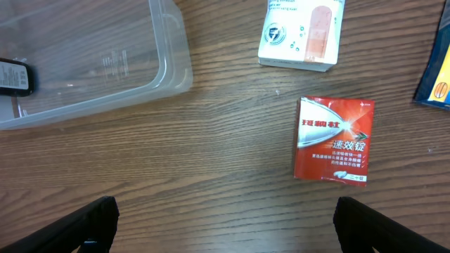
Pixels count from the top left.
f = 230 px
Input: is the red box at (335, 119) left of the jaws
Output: No.
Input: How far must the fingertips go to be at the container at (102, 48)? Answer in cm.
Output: 32.0 centimeters.
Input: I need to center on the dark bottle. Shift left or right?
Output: Left.
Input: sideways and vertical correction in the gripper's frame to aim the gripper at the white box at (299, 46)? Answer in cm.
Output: Right: 7.5 centimeters, then up: 4.9 centimeters.
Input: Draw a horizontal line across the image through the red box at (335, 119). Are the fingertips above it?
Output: No.
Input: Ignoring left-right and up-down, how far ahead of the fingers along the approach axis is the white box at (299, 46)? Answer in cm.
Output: 16.9 centimeters.
